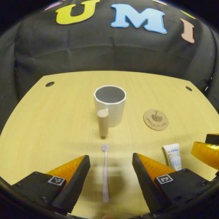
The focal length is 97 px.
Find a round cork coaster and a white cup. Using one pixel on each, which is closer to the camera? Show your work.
Round cork coaster: pixel (155, 119), depth ≈ 30.4 cm
White cup: pixel (110, 105), depth ≈ 21.3 cm
Compare the depths: 21.3 < 30.4
Closer: white cup
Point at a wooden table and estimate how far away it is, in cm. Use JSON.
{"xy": [59, 121], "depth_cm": 29.4}
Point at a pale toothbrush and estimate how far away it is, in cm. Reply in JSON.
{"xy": [105, 173], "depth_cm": 18.4}
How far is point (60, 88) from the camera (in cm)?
44.6
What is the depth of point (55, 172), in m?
0.08
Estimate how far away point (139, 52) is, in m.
0.51
